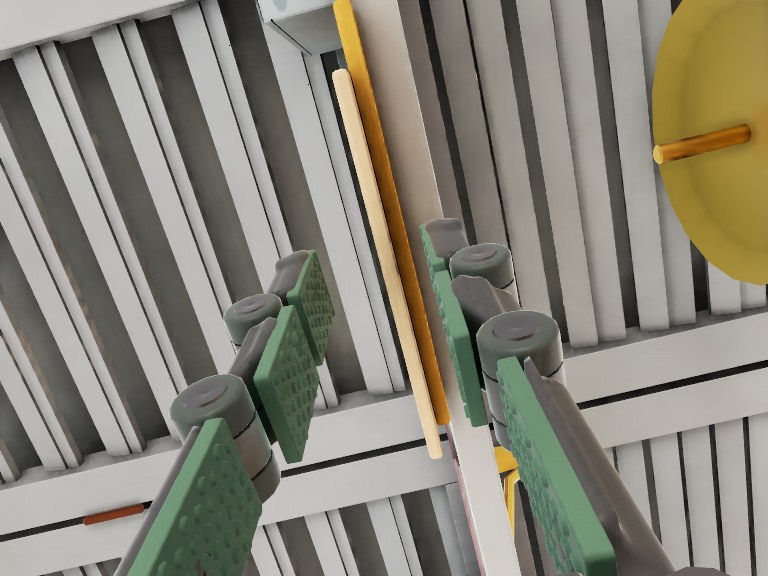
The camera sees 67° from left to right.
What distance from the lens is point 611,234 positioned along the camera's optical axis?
0.430m

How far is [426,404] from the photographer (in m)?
0.207

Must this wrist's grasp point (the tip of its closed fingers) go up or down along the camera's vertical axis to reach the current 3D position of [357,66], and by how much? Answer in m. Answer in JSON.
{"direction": "up", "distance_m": 0.076}

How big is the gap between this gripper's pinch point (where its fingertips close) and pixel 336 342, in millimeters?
341

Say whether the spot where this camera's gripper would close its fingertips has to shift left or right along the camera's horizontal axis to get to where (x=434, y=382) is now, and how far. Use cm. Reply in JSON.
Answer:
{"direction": "right", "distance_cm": 2.2}

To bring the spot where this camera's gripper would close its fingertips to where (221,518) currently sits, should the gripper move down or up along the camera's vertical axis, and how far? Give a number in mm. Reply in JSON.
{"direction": "down", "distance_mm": 37}

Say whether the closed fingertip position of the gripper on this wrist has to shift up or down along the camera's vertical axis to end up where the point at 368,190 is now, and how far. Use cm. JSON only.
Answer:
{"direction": "up", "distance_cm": 3.4}

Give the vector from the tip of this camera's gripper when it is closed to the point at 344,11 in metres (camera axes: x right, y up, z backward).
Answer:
(-0.010, 0.091, -0.014)

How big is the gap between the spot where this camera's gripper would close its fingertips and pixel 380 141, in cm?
5.9

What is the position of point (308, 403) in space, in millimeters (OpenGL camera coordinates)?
(-19, -29, -144)

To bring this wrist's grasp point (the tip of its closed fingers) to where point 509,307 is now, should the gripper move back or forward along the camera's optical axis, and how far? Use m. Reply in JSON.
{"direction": "back", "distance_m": 0.037}

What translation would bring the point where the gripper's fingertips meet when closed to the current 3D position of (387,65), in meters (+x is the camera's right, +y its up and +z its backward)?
(0.004, 0.083, -0.036)

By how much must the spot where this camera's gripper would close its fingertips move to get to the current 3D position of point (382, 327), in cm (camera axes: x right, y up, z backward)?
(0.1, -2.8, -27.9)

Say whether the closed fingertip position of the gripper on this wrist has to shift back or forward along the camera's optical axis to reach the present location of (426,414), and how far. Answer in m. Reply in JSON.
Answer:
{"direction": "forward", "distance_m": 0.037}

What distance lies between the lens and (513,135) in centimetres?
40.7

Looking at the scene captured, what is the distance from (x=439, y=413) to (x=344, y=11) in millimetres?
150

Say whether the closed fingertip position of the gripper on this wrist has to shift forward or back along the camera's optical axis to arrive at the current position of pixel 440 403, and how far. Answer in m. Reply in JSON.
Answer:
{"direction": "forward", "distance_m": 0.058}

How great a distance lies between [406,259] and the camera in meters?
0.210
